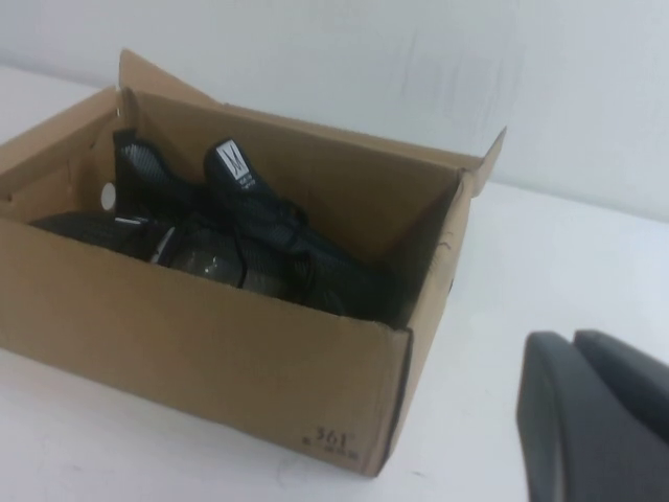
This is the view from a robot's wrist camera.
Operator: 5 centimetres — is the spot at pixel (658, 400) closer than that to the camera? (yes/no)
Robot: no
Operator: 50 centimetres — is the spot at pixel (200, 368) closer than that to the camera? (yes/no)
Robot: yes
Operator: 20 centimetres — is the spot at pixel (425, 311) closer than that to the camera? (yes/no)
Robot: no
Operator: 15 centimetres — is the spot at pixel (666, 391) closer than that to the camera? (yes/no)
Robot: yes
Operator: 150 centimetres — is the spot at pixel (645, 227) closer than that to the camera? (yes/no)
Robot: yes
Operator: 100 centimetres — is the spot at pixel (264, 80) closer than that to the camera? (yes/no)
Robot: yes
